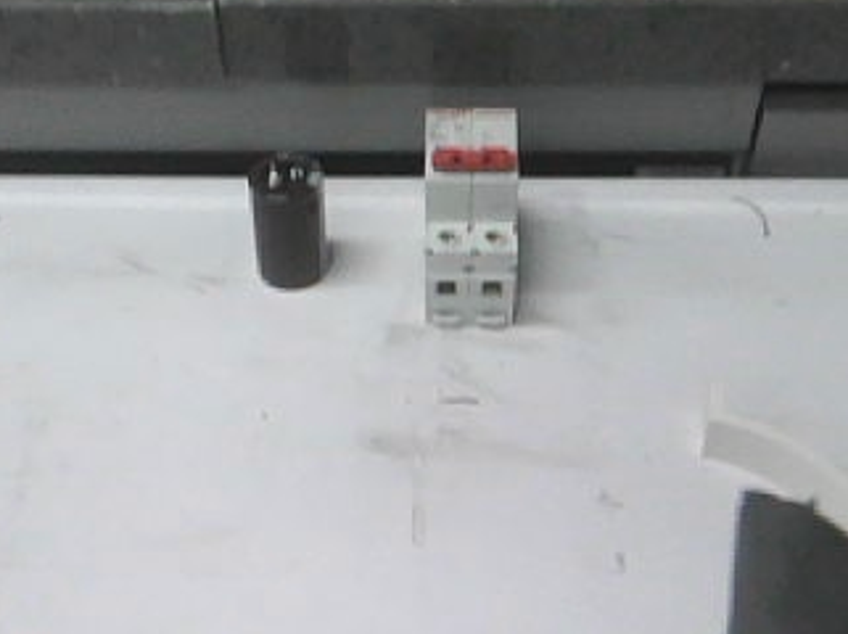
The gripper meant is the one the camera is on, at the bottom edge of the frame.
[request] What is the distance between the camera and the black cylinder at (286, 180)?
[reply] 50.4 cm
[request] Along the direction of approach, how far does the breaker at (468, 141) lie ahead of the tips?
[reply] 37.7 cm
[request] Which way must you shift to be aligned with the black cylinder at (286, 180): left or right?
[reply] left
